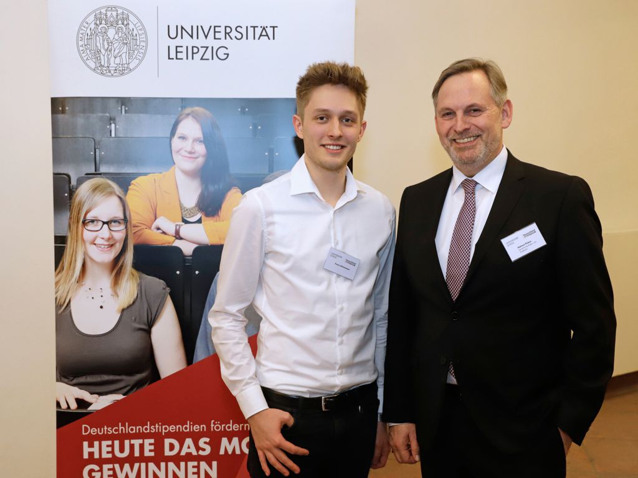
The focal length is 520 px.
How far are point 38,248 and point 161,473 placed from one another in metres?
1.27

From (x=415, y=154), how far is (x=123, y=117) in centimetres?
191

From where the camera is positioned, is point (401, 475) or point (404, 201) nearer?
point (404, 201)

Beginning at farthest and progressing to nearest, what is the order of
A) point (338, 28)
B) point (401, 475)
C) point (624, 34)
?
point (624, 34), point (401, 475), point (338, 28)

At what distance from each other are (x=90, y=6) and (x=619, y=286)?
408cm

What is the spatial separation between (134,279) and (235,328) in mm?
1025

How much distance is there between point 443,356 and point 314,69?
994 mm

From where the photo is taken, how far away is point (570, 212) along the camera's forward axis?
148 centimetres

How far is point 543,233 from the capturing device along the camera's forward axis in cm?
149

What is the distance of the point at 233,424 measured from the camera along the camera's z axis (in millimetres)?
2504

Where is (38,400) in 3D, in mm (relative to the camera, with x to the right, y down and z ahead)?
(-1433, 826, 2674)

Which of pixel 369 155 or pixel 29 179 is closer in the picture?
pixel 29 179

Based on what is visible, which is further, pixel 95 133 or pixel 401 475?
pixel 401 475

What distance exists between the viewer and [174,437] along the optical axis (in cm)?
250

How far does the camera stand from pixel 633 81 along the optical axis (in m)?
4.10

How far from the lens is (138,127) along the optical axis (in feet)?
8.02

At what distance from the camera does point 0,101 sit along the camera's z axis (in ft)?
8.67

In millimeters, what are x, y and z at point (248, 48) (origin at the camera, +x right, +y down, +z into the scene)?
(-329, -887, 2439)

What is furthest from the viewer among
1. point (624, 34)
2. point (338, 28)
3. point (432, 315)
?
point (624, 34)

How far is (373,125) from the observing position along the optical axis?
3500 millimetres

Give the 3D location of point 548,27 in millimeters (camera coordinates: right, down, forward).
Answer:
(1626, -1503, 3709)

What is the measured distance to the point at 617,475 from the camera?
3195 millimetres

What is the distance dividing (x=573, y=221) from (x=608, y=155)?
10.3ft
